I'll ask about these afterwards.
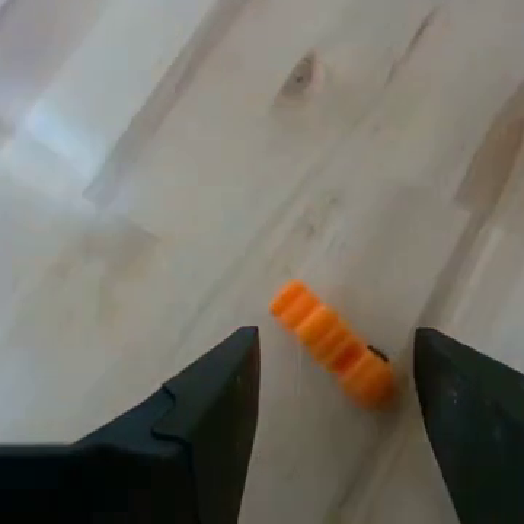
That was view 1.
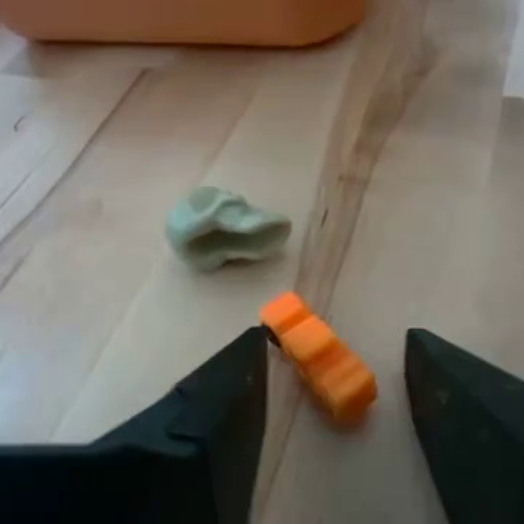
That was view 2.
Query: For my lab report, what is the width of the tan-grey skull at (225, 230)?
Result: Roughly 29 mm
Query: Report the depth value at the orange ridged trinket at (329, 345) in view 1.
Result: Roughly 113 mm
